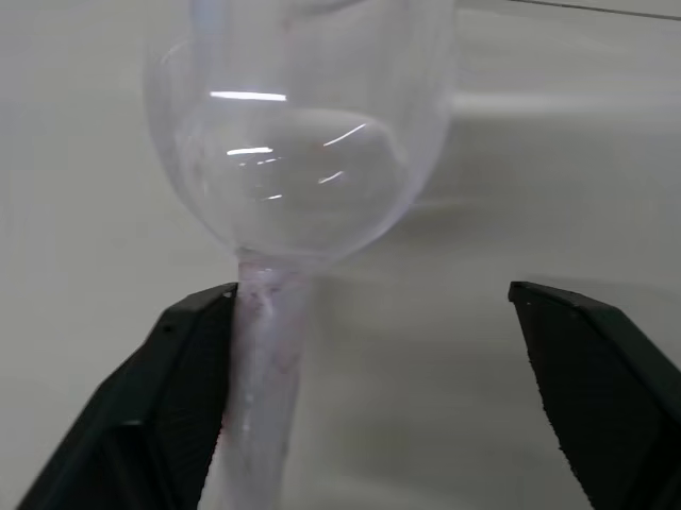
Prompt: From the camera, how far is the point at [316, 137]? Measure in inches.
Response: Around 4.7 inches.

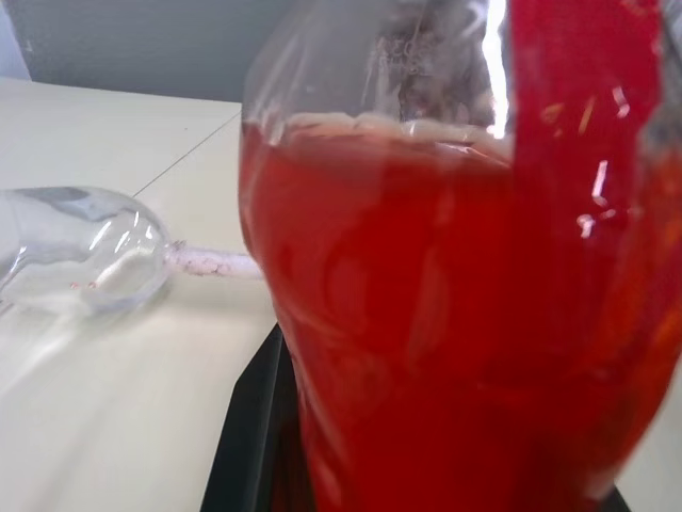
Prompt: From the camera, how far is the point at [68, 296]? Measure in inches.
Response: Around 7.9 inches.

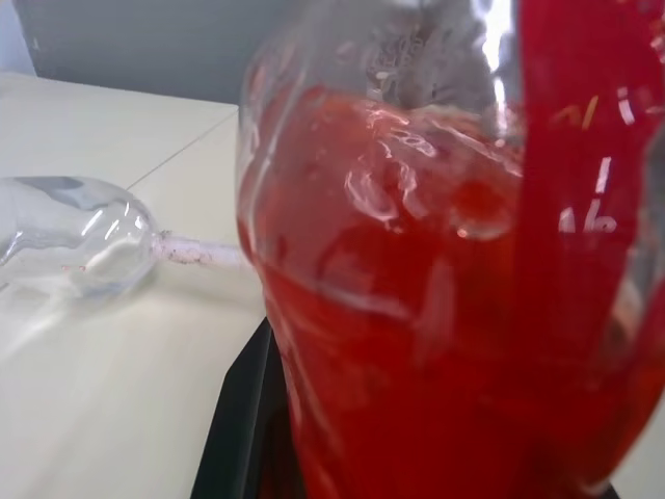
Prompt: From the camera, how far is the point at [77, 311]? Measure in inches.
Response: Around 8.9 inches.

